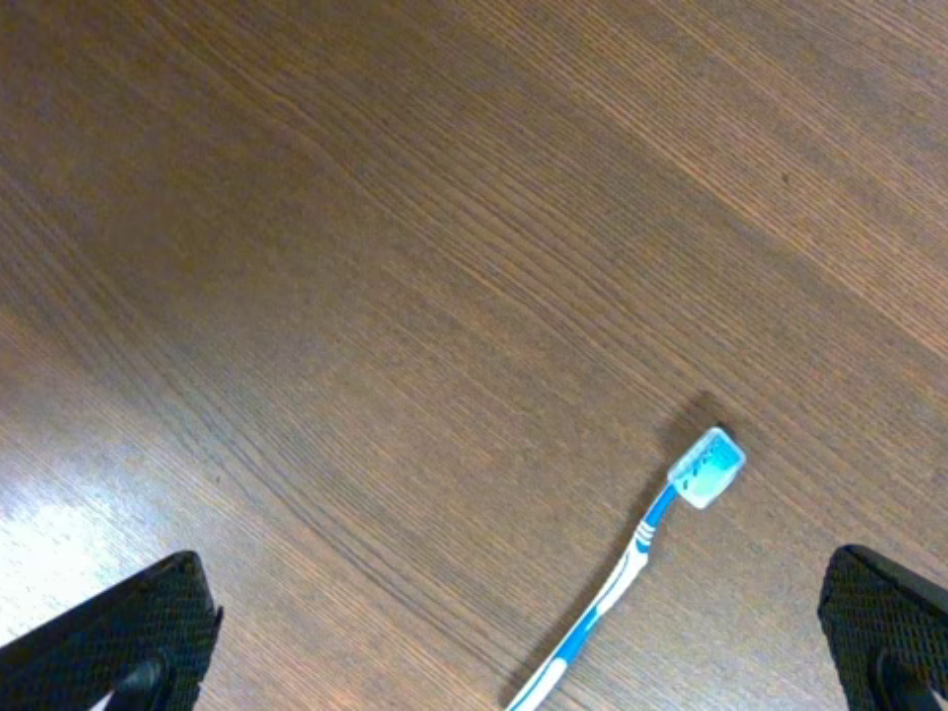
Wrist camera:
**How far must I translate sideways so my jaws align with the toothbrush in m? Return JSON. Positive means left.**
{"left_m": -0.089}

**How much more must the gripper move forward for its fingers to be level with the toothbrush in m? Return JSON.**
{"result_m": 0.189}

